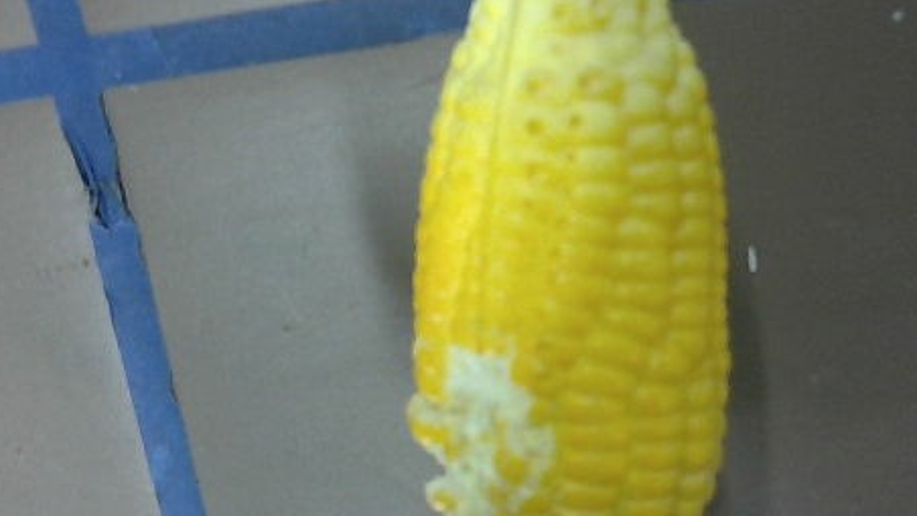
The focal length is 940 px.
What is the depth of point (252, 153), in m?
0.186
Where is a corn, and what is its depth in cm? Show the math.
Position in the image: (575, 354)
Endpoints: (418, 251), (724, 265)
Apparent size = sqrt((724 - 418)^2 + (265 - 251)^2) = 306 px
Actual size ≈ 4.2 cm
Depth = focal length * actual size / apparent size = 940 * 4.2 / 306 = 12.9 cm
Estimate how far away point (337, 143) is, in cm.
18.4
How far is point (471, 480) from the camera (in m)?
0.127
